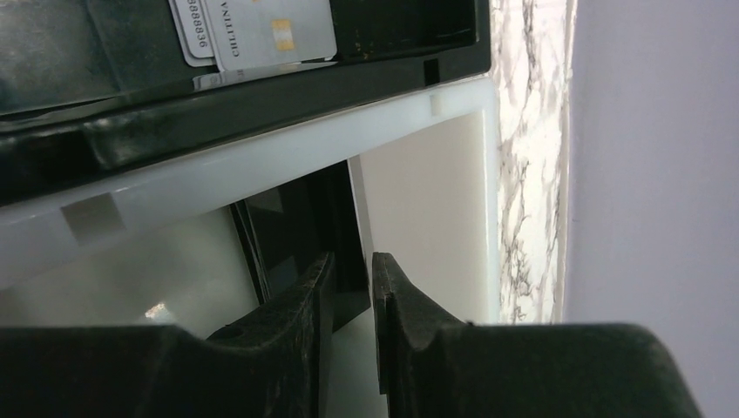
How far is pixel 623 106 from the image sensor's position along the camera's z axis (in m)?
0.378

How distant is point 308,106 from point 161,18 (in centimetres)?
7.9

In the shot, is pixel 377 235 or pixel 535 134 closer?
pixel 377 235

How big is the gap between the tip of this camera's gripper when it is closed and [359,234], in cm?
4.5

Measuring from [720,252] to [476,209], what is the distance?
1.228 feet

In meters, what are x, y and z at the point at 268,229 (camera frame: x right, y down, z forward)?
(-0.044, 0.008, 0.159)

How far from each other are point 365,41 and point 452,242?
0.297ft

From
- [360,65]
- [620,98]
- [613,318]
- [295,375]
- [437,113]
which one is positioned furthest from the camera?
[613,318]

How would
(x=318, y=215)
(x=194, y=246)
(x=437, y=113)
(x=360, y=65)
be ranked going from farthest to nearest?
1. (x=318, y=215)
2. (x=194, y=246)
3. (x=437, y=113)
4. (x=360, y=65)

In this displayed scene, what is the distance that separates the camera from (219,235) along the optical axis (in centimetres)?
15.3

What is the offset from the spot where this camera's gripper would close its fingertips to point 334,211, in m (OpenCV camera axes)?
(-0.011, -0.019, 0.032)

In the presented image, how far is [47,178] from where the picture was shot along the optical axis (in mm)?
55

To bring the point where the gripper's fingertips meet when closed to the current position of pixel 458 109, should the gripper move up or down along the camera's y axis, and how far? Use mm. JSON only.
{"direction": "up", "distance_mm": 51}

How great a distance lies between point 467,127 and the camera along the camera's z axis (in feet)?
0.441

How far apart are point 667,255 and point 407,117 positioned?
43.1cm

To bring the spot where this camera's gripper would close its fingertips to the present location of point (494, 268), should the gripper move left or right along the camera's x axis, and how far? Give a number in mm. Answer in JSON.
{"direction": "right", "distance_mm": 58}

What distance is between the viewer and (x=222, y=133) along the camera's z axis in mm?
72

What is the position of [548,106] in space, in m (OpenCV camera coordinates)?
(0.166, -0.099, 0.354)

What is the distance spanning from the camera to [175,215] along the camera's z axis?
6.9 centimetres

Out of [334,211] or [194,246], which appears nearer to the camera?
[194,246]

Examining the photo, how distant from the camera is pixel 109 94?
119 mm

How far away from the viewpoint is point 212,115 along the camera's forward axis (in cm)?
7.0

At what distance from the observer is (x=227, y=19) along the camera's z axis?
13.3cm

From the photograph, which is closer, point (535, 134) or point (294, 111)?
point (294, 111)

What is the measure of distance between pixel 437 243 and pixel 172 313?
4.33 inches

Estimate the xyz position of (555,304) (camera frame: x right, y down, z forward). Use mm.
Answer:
(230, 117, 472)

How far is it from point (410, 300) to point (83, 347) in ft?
0.231
